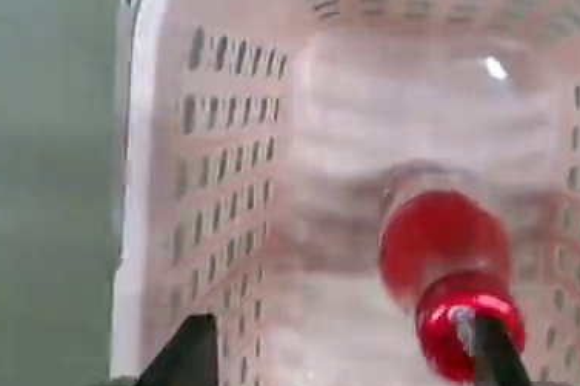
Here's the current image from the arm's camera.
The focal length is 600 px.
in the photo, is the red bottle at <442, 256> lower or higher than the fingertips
Higher
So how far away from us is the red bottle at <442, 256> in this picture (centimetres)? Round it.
18 centimetres
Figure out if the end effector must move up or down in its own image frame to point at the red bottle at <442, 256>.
Up
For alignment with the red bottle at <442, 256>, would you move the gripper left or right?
Right
